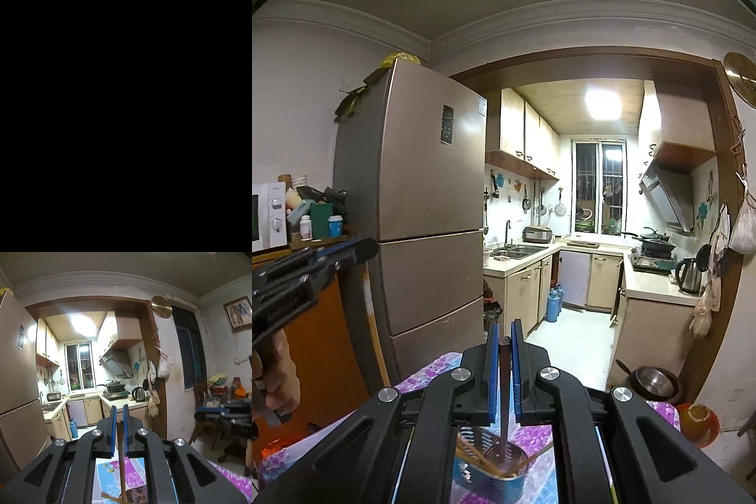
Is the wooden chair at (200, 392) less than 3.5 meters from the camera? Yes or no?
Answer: Yes.
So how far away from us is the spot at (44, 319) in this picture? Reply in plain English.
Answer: The camera is separated from the spot at (44, 319) by 1.48 meters.
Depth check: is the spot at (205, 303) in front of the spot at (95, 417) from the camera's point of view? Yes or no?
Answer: Yes.
